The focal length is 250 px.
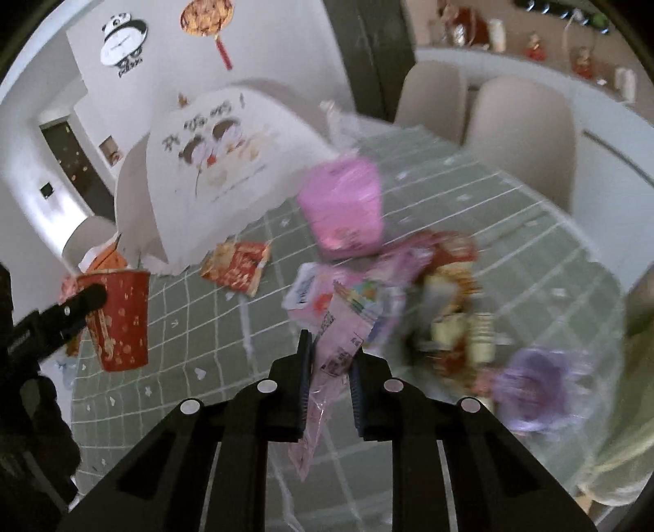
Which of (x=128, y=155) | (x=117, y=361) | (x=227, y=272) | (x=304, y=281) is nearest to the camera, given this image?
(x=117, y=361)

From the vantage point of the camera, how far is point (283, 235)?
35.8 centimetres

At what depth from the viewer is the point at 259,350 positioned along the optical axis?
25.1cm

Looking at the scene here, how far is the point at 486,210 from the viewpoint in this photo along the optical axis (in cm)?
28.7

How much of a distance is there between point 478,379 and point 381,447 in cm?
9.3

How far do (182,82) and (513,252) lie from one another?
80.71 inches

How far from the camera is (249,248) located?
0.325m

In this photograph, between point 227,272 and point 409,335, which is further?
point 227,272

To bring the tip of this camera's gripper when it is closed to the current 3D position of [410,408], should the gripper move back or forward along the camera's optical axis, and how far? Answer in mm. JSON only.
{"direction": "back", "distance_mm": 65}

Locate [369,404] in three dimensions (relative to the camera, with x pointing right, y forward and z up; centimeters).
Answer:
(1.3, 7.0, -4.0)

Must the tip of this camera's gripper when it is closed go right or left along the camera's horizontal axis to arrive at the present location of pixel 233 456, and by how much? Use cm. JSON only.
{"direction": "left", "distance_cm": 2.3}

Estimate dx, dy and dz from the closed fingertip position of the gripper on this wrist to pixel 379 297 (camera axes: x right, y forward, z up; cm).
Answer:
(4.4, 9.0, 1.7)

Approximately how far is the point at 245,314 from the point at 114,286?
6.21 inches

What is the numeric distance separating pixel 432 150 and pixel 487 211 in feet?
0.653

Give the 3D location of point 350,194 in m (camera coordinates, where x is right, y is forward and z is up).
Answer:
(0.021, 0.222, 0.073)

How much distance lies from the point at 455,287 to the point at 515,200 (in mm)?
225

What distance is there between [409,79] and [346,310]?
123.4cm

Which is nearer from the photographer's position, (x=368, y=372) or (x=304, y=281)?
(x=368, y=372)

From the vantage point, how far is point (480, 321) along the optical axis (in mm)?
178

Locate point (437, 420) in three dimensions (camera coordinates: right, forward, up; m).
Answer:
(0.034, 0.063, -0.045)

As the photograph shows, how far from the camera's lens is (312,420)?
0.109 meters

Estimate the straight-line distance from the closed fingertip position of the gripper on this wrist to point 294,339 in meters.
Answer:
0.128

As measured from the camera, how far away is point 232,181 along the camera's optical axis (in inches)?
15.49

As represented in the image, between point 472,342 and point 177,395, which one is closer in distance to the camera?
point 472,342

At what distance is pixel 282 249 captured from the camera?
33.9cm

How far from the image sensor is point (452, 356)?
7.25 inches

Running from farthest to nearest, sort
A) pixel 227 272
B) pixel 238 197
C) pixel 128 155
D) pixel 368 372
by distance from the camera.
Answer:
pixel 128 155, pixel 238 197, pixel 227 272, pixel 368 372
